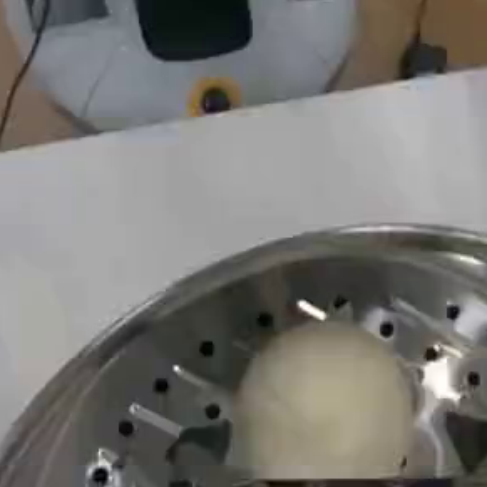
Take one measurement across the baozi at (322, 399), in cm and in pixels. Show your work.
Actual size ≈ 7.3 cm
Edge pixels: (235, 399), (414, 399)
Size in the image = 414 - 235 = 179 px
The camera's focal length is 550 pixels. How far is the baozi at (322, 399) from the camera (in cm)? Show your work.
Distance = focal length * actual size / size in the image = 550 * 7.3 / 179 = 22.4 cm
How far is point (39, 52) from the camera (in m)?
0.845
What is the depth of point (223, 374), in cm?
24.1
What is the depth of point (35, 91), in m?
1.019
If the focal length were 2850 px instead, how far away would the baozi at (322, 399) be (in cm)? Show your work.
Distance = focal length * actual size / size in the image = 2850 * 7.3 / 179 = 116.2 cm
